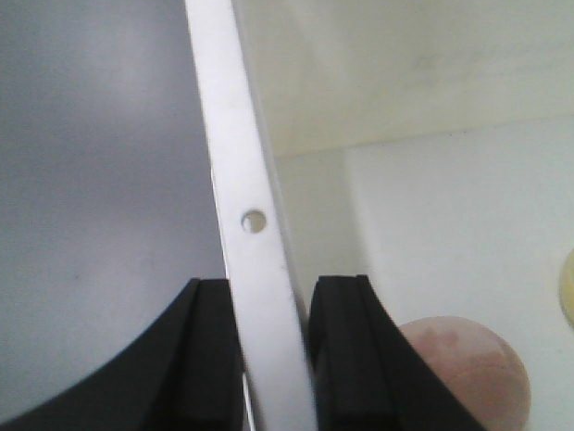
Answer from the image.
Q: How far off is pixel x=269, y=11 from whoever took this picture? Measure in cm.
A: 21.4cm
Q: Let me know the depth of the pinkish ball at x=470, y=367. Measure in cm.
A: 27.6cm
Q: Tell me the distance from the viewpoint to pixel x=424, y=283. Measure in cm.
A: 32.3cm
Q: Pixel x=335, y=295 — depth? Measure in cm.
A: 10.3cm
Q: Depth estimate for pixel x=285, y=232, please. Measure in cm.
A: 11.2cm
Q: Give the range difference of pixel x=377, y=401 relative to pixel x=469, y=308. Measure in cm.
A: -24.4cm
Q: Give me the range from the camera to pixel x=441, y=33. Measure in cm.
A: 25.1cm
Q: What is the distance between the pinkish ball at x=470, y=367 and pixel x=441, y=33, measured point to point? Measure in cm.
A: 19.2cm
